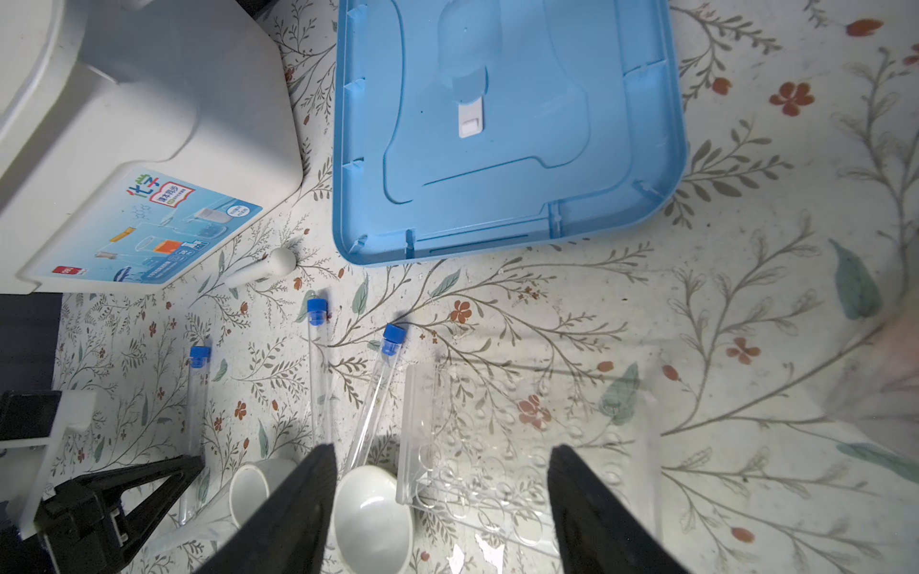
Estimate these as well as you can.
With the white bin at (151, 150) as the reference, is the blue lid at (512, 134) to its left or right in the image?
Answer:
right
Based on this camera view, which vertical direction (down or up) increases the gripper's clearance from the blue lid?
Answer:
down
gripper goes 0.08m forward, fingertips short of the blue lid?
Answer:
yep
